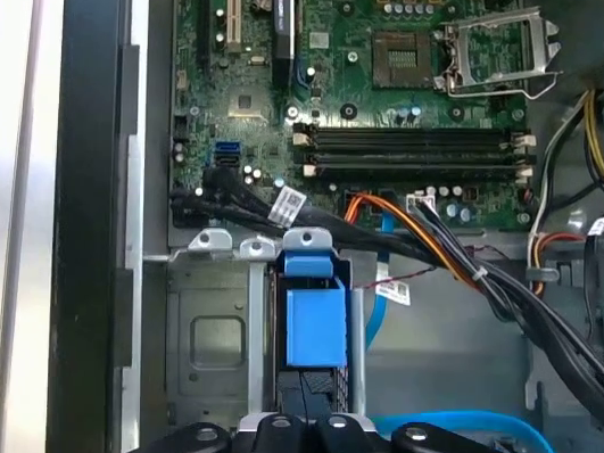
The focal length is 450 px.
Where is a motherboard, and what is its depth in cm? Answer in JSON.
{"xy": [314, 52], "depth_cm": 31.7}
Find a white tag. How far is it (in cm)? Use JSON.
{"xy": [289, 204], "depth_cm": 23.3}
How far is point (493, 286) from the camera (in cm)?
24.6
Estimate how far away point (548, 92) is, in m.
0.313
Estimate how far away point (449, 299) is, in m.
0.321
